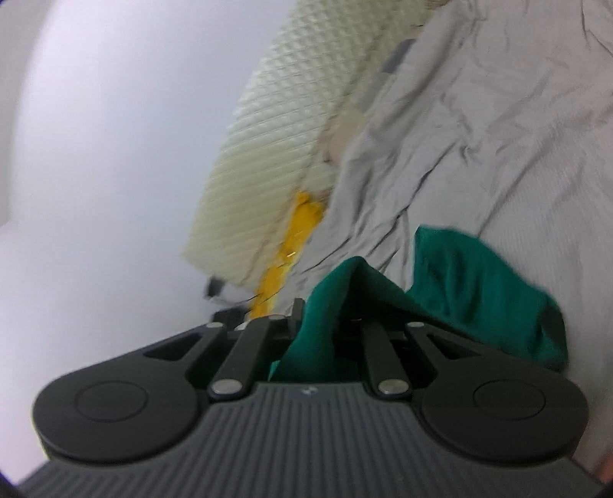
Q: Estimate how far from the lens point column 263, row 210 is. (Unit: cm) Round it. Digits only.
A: 122
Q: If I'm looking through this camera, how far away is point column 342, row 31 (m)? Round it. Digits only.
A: 0.87
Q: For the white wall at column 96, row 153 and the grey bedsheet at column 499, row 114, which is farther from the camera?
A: white wall
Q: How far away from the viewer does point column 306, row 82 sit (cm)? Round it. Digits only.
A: 97
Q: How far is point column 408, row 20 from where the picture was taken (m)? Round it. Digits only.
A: 0.83
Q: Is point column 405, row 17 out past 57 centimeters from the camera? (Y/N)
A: Y
